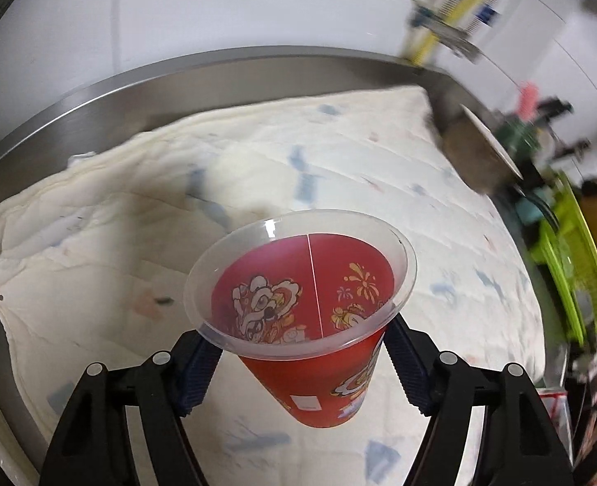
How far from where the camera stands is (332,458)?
0.151 m

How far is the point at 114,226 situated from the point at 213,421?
0.173 m

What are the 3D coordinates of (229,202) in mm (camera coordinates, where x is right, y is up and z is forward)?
(-64, 37, 225)

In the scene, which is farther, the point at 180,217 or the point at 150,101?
the point at 180,217

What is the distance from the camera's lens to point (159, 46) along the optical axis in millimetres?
123

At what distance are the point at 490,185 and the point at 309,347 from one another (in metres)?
0.488

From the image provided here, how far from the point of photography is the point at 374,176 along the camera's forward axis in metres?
0.308

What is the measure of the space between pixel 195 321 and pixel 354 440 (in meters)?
0.180

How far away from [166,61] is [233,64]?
0.055 meters

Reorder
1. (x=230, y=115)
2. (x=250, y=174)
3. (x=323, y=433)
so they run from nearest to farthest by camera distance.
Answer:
(x=323, y=433)
(x=230, y=115)
(x=250, y=174)

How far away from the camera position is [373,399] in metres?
0.184

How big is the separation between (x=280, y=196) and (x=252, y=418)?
0.199 meters

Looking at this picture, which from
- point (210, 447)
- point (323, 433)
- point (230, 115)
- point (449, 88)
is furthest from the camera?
point (449, 88)

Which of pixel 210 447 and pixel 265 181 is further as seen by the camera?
pixel 265 181

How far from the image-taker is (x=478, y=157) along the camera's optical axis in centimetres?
34.5

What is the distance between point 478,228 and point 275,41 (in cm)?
39.7

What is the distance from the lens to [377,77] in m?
0.296

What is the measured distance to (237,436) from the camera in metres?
0.143

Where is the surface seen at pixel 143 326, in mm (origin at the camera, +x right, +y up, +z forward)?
(-116, -62, 156)

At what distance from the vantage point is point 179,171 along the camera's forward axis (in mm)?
199

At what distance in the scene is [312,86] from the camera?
0.243m

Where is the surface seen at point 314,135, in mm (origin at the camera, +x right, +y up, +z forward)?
(19, 135, 297)

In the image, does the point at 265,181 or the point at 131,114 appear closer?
the point at 131,114
